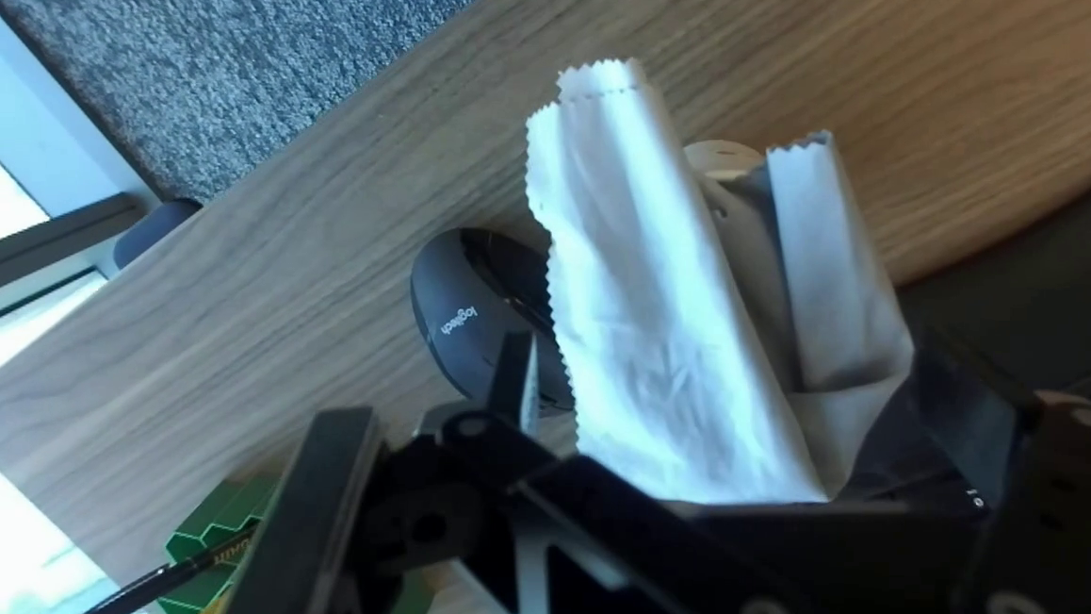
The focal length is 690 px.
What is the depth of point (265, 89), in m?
1.11
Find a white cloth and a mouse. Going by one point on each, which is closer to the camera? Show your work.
White cloth: pixel (735, 342), depth ≈ 17.3 cm
Mouse: pixel (479, 274), depth ≈ 29.6 cm
Depths: 17.3 < 29.6
Closer to the camera: white cloth
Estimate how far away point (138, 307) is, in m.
0.37
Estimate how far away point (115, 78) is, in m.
1.13
